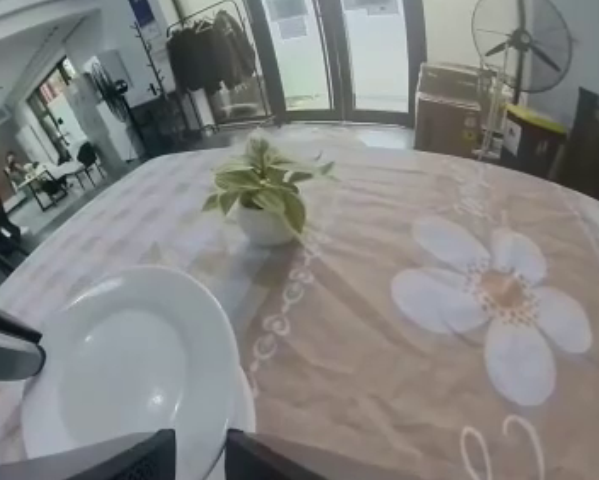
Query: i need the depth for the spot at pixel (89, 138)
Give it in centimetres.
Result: 321 centimetres
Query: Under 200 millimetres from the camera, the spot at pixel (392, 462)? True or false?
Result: True
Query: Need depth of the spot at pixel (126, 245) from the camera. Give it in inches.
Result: 10 inches
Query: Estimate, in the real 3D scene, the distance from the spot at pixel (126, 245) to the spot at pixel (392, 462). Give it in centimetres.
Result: 33 centimetres
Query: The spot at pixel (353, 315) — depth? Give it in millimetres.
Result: 176 millimetres
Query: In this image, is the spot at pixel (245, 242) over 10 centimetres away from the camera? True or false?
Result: True
